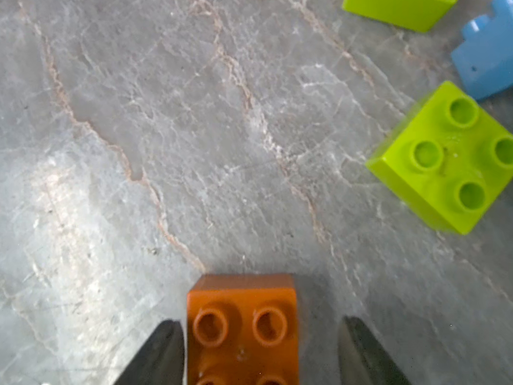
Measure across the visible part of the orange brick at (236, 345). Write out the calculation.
Actual size ~ 2.9 cm
Opposite edges: (187, 346), (297, 345)
Size in the image = sqrt((297 - 187)**2 + (346 - 345)**2) = 110 px
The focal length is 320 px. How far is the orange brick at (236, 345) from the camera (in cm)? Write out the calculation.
Distance from the camera = focal length * actual size / size in the image = 320 * 2.9 / 110 = 8.4 cm
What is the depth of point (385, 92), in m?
0.119
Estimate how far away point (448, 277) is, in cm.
11.1
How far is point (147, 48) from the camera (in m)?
0.124
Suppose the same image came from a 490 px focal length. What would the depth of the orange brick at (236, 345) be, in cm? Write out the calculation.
Distance from the camera = focal length * actual size / size in the image = 490 * 2.9 / 110 = 12.9 cm
